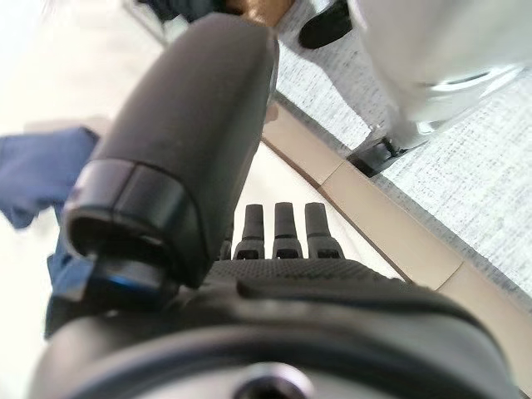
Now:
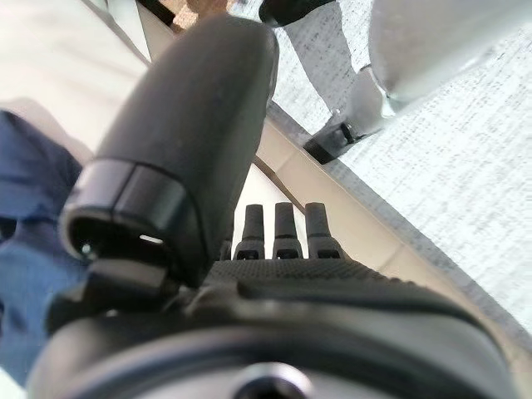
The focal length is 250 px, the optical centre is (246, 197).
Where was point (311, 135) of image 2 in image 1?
[351, 149]
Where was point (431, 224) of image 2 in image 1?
[486, 241]
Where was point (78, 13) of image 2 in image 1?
[137, 41]
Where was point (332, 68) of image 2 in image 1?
[373, 83]
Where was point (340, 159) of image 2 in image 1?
[382, 173]
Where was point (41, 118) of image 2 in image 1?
hidden
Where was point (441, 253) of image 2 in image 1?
[500, 274]
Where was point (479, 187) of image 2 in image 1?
out of view
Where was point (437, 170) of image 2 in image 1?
[490, 184]
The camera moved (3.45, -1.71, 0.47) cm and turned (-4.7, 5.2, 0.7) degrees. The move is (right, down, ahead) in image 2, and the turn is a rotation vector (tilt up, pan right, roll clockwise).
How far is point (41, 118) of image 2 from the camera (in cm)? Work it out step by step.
Match in image 1: hidden, so can't triangulate
Depth by eye ≈ 33.0 cm
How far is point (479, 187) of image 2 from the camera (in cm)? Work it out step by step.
Match in image 1: out of view, so can't triangulate
Depth by eye ≈ 49.9 cm
